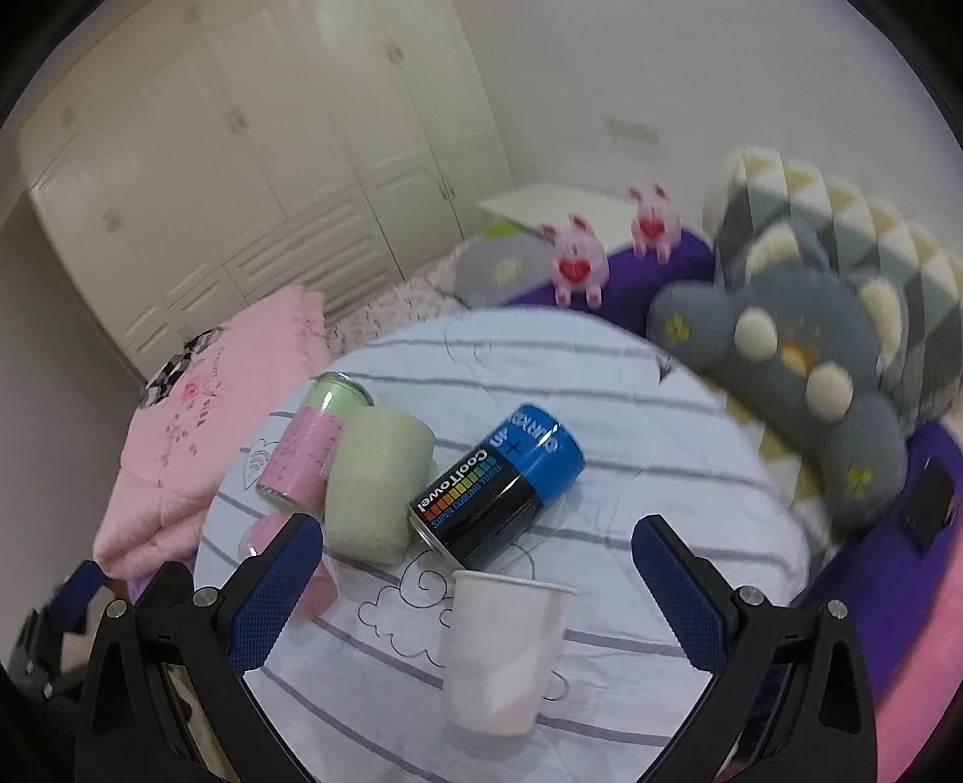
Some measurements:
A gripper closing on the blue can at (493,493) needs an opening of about 6.1 centimetres.
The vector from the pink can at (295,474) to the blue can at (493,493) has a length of 16.8 centimetres.
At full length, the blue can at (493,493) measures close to 11.1 centimetres.
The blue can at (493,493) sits 21.8 centimetres from the camera.
